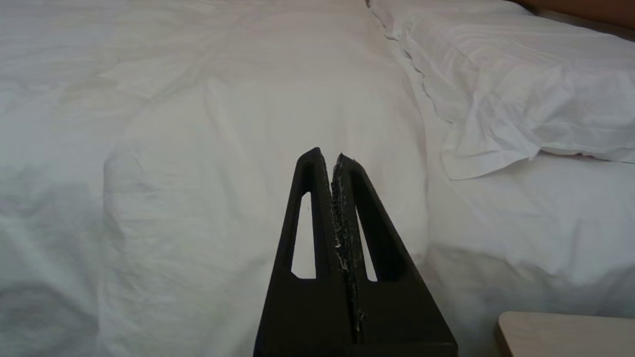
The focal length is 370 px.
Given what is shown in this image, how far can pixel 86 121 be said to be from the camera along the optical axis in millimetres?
482

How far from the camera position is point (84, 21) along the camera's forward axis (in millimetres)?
1050

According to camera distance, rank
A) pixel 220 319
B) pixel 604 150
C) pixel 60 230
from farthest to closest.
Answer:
pixel 604 150, pixel 60 230, pixel 220 319

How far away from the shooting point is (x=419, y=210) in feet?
1.120

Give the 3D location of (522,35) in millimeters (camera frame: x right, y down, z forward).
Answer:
(402, -281, 753)

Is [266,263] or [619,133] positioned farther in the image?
[619,133]

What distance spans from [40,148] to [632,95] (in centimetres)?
72.2

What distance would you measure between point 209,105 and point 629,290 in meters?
0.498

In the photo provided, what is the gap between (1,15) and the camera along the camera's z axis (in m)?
1.070

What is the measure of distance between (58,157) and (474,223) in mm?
479

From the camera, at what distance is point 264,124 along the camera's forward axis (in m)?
0.394

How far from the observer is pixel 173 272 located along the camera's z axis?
12.98 inches

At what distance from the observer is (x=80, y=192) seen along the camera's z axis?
1.318ft

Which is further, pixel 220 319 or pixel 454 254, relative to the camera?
pixel 454 254

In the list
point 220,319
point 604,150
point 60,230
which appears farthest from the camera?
point 604,150

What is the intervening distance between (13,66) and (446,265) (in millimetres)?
773

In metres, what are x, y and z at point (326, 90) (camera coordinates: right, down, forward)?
(0.010, -0.102, 0.436)

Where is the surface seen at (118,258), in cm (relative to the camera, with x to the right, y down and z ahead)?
(-18.7, 7.5, 34.5)

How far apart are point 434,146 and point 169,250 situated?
362 millimetres

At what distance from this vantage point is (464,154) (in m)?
0.476

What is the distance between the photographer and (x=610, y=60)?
1.803 ft

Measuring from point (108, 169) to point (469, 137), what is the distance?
422 mm

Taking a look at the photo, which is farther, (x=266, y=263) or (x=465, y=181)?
(x=465, y=181)
